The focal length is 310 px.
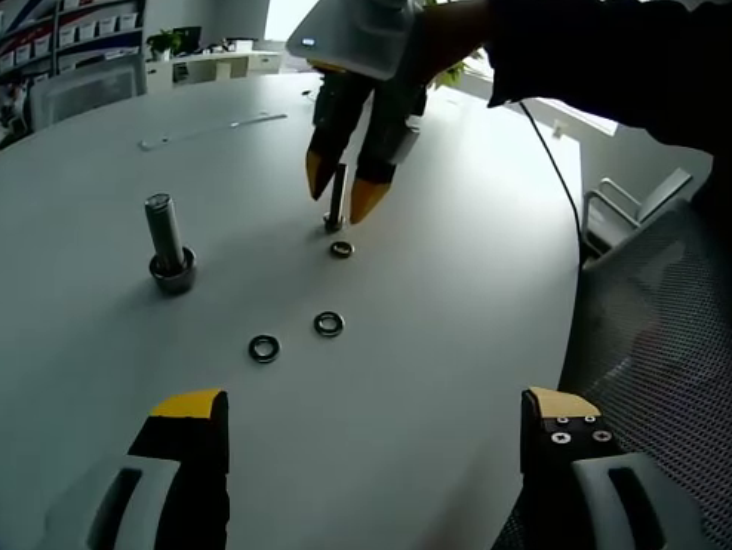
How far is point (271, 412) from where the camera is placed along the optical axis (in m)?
0.151

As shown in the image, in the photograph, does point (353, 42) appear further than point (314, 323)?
No

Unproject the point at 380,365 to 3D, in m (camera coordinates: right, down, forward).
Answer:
(0.009, 0.055, 0.187)

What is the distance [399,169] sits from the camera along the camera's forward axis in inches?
17.15

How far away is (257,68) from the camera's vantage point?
9.552ft

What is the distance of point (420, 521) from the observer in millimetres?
118

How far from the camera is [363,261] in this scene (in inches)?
10.25

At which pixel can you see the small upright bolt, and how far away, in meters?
[337,197], 0.266 meters

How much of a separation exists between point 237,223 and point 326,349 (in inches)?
6.05

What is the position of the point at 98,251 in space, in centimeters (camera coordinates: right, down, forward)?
(-23.7, -1.8, 20.4)

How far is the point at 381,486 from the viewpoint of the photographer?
13.1 cm

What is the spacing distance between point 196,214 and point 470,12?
0.298 meters

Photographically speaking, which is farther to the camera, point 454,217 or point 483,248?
point 454,217

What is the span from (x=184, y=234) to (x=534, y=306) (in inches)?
12.58

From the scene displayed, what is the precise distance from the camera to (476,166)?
20.55 inches

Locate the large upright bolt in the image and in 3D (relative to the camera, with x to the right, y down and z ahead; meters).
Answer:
[166, 234], at (-0.126, -0.024, 0.170)

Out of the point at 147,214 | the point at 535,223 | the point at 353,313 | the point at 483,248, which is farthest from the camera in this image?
the point at 535,223

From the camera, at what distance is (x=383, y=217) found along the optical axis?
1.051 feet

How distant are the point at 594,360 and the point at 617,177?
296.5cm
